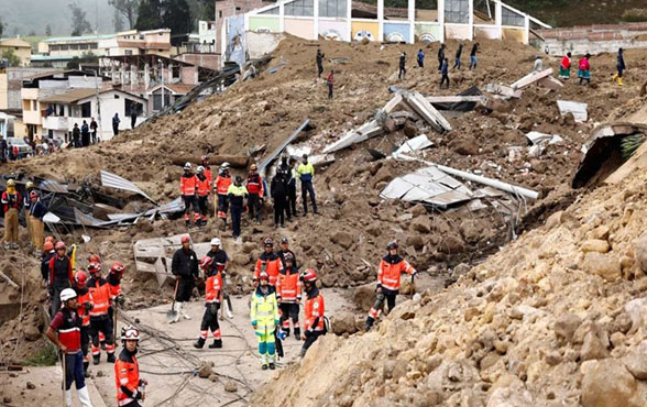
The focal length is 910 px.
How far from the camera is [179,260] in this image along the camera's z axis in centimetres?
1499

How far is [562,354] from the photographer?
19.4ft

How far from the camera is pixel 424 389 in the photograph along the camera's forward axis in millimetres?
6474

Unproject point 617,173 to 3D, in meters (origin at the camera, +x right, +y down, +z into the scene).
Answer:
(3.83, -0.39, 11.82)

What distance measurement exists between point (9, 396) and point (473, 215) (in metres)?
11.7

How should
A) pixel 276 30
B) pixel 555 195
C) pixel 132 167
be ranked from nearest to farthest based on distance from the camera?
pixel 555 195
pixel 132 167
pixel 276 30

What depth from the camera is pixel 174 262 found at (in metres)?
15.0

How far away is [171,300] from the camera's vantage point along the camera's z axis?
660 inches

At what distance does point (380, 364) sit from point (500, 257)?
2.93m

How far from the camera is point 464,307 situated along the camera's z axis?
7.93 meters

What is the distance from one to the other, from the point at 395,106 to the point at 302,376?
16172 mm

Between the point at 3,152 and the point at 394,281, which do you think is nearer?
the point at 394,281

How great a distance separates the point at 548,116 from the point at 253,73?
16.4 meters

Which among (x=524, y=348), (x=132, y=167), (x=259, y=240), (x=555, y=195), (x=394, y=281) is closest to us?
(x=524, y=348)

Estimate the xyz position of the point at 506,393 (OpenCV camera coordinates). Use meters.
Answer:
(1.19, 1.23, 5.89)

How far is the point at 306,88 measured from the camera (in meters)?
32.6

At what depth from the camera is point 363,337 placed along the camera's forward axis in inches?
359

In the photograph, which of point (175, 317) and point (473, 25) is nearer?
point (175, 317)

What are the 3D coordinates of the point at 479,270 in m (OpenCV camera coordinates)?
(1.67, 0.71, 9.74)

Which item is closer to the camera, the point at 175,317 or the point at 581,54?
the point at 175,317

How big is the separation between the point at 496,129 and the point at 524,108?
6.10 feet

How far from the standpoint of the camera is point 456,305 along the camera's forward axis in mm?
8229

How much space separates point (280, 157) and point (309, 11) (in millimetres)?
18712
